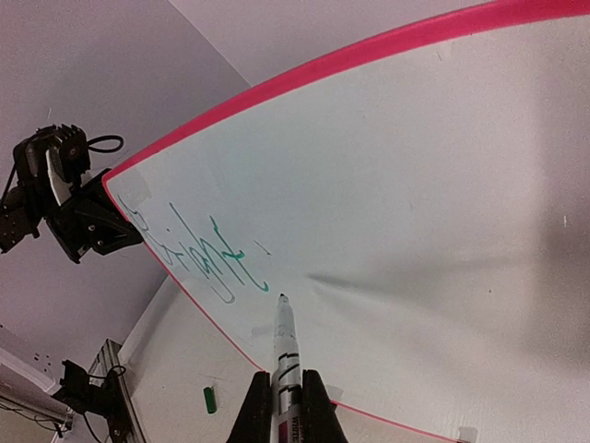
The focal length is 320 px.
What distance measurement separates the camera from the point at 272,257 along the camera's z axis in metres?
0.17

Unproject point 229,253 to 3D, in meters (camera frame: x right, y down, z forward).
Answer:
(-0.036, 0.019, 0.192)

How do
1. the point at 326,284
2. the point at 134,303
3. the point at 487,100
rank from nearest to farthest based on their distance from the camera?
the point at 487,100 → the point at 326,284 → the point at 134,303

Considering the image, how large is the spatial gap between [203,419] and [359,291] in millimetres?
416

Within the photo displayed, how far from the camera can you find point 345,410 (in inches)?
11.84

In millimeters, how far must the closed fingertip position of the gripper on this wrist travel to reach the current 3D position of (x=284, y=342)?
20

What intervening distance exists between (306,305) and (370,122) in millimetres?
122

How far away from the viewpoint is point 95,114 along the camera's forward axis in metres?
0.58

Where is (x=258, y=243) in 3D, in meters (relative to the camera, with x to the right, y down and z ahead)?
(-0.015, 0.011, 0.166)

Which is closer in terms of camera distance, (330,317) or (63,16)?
(330,317)

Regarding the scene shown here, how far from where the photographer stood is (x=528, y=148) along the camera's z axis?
65 mm

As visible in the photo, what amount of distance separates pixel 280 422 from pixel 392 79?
9.4 cm

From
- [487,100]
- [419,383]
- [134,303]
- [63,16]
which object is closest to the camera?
[487,100]

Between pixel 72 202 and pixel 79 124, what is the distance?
408mm

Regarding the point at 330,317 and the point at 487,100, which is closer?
the point at 487,100

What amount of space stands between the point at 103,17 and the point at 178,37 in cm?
19.1

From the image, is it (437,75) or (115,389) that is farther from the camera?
(115,389)

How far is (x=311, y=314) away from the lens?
0.18 m

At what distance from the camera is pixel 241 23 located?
0.57 m

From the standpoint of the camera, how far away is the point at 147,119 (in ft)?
2.13

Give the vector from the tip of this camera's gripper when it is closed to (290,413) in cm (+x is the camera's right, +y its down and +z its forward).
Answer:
(-0.2, -0.1, -2.0)

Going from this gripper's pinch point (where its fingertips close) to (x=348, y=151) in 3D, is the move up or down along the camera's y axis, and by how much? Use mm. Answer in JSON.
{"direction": "up", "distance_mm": 74}

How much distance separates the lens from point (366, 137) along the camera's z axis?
0.09 meters

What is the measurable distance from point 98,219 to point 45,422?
0.80m

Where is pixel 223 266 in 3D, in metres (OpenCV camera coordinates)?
(-0.043, 0.029, 0.209)

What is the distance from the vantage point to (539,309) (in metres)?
0.09

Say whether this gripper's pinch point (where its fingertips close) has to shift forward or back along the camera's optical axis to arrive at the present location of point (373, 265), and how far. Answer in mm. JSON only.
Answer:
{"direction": "forward", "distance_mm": 33}
